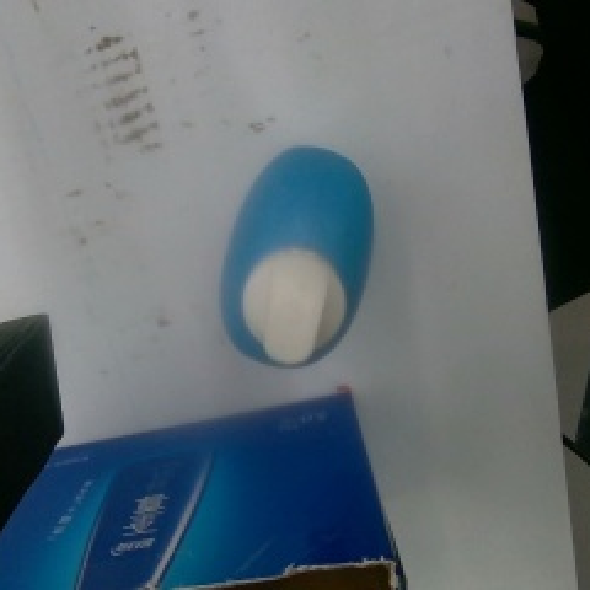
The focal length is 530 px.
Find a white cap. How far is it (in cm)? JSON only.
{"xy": [293, 298], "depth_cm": 16.2}
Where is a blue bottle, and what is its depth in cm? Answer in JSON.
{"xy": [301, 239], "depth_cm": 17.6}
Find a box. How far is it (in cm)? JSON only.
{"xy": [229, 502], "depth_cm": 28.4}
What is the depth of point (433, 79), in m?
0.322
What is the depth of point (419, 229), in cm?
34.6
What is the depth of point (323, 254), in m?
0.175
